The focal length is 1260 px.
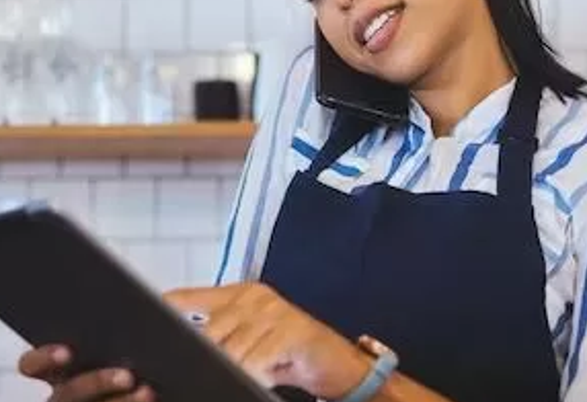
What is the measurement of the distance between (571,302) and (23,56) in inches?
34.7

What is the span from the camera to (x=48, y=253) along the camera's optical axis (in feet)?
1.97

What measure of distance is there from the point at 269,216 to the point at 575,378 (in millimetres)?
285

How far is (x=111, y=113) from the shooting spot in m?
1.53

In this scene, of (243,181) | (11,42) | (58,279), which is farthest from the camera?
(11,42)

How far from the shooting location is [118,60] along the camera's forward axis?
1546mm

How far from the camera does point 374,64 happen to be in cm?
87

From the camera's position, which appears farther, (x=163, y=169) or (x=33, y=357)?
(x=163, y=169)

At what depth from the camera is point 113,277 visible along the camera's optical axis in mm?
573

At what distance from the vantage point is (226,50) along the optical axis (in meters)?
1.63

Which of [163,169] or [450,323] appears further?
[163,169]

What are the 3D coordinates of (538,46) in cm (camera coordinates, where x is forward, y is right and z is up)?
(92, 18, 11)

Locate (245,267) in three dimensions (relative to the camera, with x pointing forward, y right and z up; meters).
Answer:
(0.94, -0.04, -0.05)

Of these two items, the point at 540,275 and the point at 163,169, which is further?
the point at 163,169

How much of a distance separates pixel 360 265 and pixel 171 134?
608mm

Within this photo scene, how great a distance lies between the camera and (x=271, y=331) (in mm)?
656

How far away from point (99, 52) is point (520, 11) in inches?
30.7

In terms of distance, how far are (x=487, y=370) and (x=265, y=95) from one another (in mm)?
710

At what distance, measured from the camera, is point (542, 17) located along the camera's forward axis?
1636mm

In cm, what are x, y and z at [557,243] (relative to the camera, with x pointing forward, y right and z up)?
(83, 17, -3)

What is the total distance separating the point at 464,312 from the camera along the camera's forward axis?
0.86 metres

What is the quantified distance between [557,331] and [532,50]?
0.22 m

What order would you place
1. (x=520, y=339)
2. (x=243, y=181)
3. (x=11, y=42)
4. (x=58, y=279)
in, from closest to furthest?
(x=58, y=279) < (x=520, y=339) < (x=243, y=181) < (x=11, y=42)
